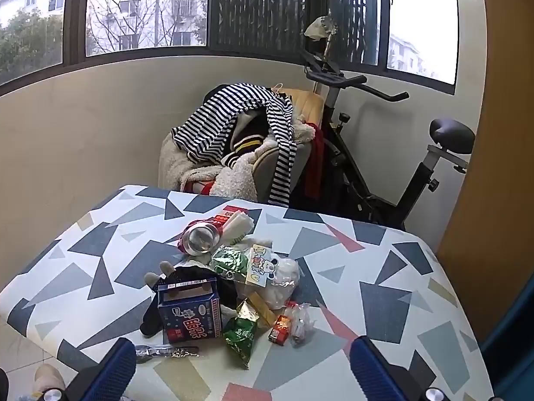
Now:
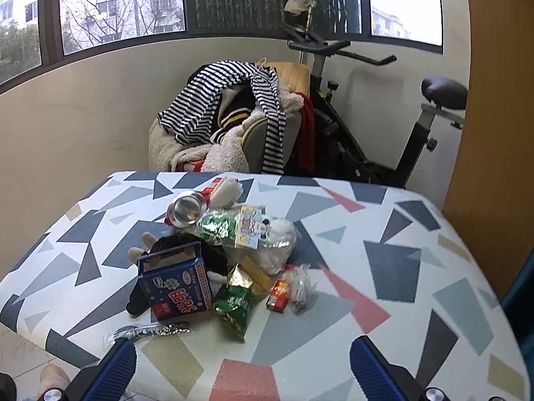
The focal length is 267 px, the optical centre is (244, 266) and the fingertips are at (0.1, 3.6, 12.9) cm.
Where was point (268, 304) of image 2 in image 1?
[270, 337]
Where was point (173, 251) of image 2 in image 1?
[192, 285]
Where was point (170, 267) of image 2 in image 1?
[188, 299]
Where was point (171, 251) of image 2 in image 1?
[189, 285]
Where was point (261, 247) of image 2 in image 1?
[268, 285]
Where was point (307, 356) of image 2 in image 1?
[301, 385]
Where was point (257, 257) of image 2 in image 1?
[264, 294]
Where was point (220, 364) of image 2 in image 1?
[226, 387]
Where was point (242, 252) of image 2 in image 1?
[251, 288]
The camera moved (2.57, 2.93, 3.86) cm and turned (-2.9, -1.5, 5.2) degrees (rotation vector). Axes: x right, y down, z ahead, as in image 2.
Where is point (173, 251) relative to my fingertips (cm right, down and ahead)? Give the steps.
In image 1: (192, 285)
Lens distortion: small
Without the rotation = (192, 285) rotated by (2.9, 1.5, -5.2) degrees = (201, 276)
Disparity in x = 201 - 173 = 28 px
Pixels from centre = 201 - 244 = -43 px
Depth = (focal length * move right - pixels from centre * move ahead) / disparity = (267 * 2.57 - (-43) * 3.86) / 28 = (686.19 - (-165.98)) / 28 = 852.17 / 28 = 30.4 cm
Right of the camera = (x - centre x) * depth / focal length = (173 - 244) * 30.4 / 267 = -8.1 cm
Down from the camera = (y - centre y) * depth / focal length = (251 - 266) * 30.4 / 267 = -1.7 cm
From the fingertips = (right, down, depth) - fingertips = (-8.1, -1.7, 30.4) - (0.1, 3.6, 12.9) = (-8.2, -5.3, 17.5) cm
If I closed now, would that point be between the fingertips? no
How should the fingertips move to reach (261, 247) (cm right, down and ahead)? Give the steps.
In image 1: (268, 285)
Lens distortion: small
Without the rotation = (268, 285) rotated by (2.9, 1.5, -5.2) degrees = (276, 269)
Disparity in y = 269 - 247 = 22 px
Pixels from centre = 269 - 266 = 3 px
Depth = (focal length * move down - pixels from centre * move ahead) / disparity = (267 * 2.93 - 3 * 3.86) / 22 = (782.31 - 11.58) / 22 = 770.73 / 22 = 35.0 cm
Right of the camera = (x - centre x) * depth / focal length = (261 - 244) * 35.0 / 267 = 2.2 cm
Down from the camera = (y - centre y) * depth / focal length = (247 - 266) * 35.0 / 267 = -2.5 cm
From the fingertips = (right, down, depth) - fingertips = (2.2, -2.5, 35.0) - (0.1, 3.6, 12.9) = (2.1, -6.1, 22.1) cm
If I closed now, would that point be between the fingertips? no
